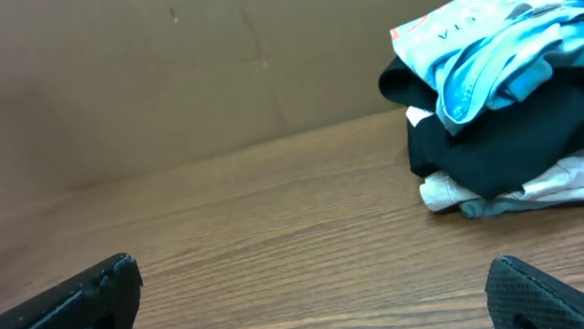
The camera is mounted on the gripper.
Q: Distance between end-effector fingertips and the cloth at column 557, row 18? Answer in millimetres. Roughly is fine.
A: 312 mm in a straight line.
